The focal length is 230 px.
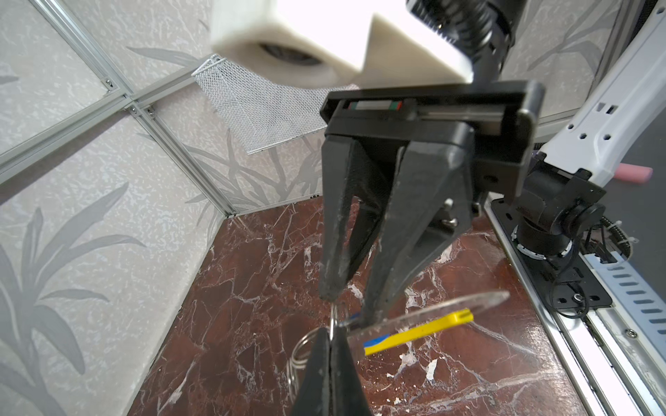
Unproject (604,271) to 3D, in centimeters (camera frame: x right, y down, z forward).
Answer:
(38.0, 8.4, 32.4)

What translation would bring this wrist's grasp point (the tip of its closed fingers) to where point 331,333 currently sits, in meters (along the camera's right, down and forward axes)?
(0.001, -0.006, -0.006)

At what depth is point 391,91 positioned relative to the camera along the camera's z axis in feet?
0.357

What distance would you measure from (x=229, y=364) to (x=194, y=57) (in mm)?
605

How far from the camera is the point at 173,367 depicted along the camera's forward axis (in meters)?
0.466

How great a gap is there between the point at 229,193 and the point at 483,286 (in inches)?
29.11

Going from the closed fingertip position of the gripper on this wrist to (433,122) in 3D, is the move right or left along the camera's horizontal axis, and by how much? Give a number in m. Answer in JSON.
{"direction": "right", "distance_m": 0.041}

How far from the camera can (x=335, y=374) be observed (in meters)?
0.068

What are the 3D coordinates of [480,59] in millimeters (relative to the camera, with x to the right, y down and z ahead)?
(60, -56, 94)

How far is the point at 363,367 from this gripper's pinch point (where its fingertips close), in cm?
31.7

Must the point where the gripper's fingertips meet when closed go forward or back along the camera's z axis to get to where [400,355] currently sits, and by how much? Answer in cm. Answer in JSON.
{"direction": "forward", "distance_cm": 25.1}

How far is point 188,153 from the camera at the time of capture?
68.8 cm

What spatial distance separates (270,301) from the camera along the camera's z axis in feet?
1.601

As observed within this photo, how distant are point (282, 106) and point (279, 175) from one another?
0.220 metres

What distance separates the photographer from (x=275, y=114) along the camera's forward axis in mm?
565

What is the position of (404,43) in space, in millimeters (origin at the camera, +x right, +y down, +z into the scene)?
(21, -45, 68)

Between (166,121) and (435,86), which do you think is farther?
(166,121)

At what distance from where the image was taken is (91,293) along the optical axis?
45.7 centimetres

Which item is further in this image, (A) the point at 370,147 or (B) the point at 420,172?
(A) the point at 370,147

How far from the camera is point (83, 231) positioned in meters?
0.464

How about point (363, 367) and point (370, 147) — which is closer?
point (370, 147)

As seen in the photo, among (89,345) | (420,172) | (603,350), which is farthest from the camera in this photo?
(89,345)

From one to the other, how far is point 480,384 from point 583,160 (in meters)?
0.277

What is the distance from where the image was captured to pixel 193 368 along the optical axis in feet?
1.475

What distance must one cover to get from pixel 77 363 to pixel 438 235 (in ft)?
2.116

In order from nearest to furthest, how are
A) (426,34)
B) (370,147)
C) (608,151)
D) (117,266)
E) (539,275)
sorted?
(426,34), (370,147), (608,151), (539,275), (117,266)

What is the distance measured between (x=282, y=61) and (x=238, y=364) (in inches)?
19.54
